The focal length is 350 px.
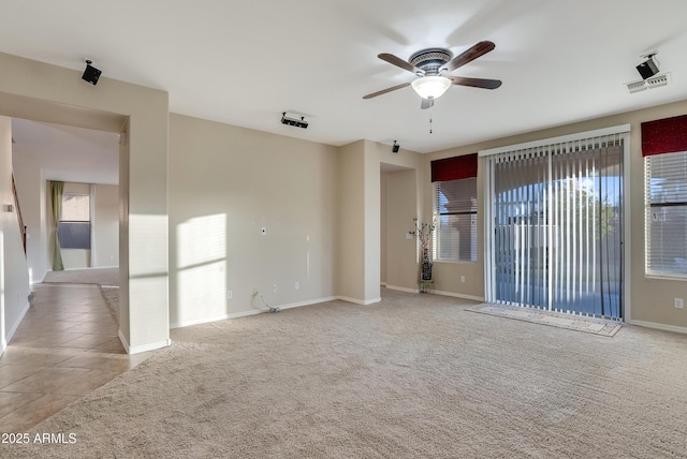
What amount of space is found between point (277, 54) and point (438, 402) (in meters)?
3.08

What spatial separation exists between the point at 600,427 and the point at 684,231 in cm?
335

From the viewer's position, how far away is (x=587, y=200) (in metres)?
4.82

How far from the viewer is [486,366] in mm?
3184

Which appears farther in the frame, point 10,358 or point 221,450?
point 10,358

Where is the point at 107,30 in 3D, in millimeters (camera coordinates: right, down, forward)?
(-1782, -1506, 2611)

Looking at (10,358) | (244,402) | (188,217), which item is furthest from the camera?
(188,217)

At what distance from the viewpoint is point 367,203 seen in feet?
19.2

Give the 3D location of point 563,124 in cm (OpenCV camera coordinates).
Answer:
(321, -153, 505)

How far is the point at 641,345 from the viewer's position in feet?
12.1

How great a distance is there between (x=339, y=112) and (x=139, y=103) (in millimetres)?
2260

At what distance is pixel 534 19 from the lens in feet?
8.18

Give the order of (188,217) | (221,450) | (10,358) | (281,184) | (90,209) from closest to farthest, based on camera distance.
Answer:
(221,450), (10,358), (188,217), (281,184), (90,209)

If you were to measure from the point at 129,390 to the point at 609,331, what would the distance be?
5.10 meters

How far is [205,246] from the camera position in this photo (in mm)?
4691

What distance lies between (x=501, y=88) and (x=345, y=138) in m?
2.68

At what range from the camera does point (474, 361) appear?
10.8 ft

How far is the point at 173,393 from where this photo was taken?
8.77 feet

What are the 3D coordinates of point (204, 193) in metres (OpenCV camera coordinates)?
(-1.89, -0.49, 4.70)

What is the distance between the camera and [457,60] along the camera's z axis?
2.61m

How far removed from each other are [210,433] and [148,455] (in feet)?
1.11

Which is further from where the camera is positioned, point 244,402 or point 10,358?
point 10,358

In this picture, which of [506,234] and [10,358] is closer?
[10,358]
